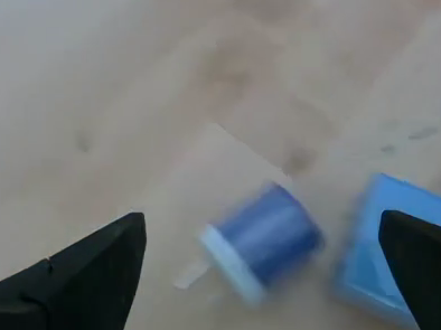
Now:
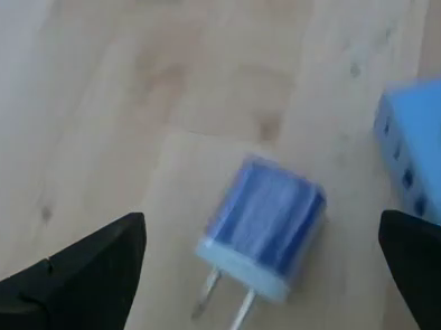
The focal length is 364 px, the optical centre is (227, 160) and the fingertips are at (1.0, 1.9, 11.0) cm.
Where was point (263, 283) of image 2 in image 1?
[247, 284]
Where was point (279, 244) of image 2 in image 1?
[268, 263]
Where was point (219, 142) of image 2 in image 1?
[251, 156]
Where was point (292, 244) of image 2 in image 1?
[278, 268]
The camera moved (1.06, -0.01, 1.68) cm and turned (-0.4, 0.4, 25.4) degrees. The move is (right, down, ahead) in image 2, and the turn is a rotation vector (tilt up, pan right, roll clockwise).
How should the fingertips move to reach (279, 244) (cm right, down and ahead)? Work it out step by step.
Same point in image 1: (268, 263)
Lens distortion: small
With the camera's turn undone = (268, 263) rotated by (0.4, -0.4, -25.4) degrees = (305, 233)
Parallax in x = 305 - 279 = 26 px
Pixels from centre = 305 - 227 = 78 px
Depth = (focal length * move right - pixels from centre * move ahead) / parallax = (364 * 1.06 - 78 * 1.68) / 26 = (385.84 - 131.04) / 26 = 254.8 / 26 = 9.8 cm
Right of the camera = (x - centre x) * depth / focal length = (279 - 227) * 9.8 / 364 = 1.4 cm
Down from the camera = (y - centre y) * depth / focal length = (244 - 160) * 9.8 / 364 = 2.3 cm
Offset = (right, down, depth) - fingertips = (1.4, 2.3, 9.8) - (1.0, 1.9, 11.0) = (0.4, 0.4, -1.2) cm
Between the fingers? yes
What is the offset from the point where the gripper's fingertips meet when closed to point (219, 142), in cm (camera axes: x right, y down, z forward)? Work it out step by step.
Same point in image 1: (251, 156)
Lens distortion: small
With the camera's turn undone = (251, 156) rotated by (0.4, -0.4, -25.4) degrees = (244, 144)
Parallax in x = 244 - 219 = 25 px
Pixels from centre = 244 - 227 = 17 px
Depth = (focal length * move right - pixels from centre * move ahead) / parallax = (364 * 1.06 - 17 * 1.68) / 25 = (385.84 - 28.56) / 25 = 357.28 / 25 = 14.3 cm
Right of the camera = (x - centre x) * depth / focal length = (219 - 227) * 14.3 / 364 = -0.3 cm
Down from the camera = (y - centre y) * depth / focal length = (142 - 160) * 14.3 / 364 = -0.7 cm
Offset = (right, down, depth) - fingertips = (-0.3, -0.7, 14.3) - (1.0, 1.9, 11.0) = (-1.3, -2.6, 3.3) cm
Between the fingers? no
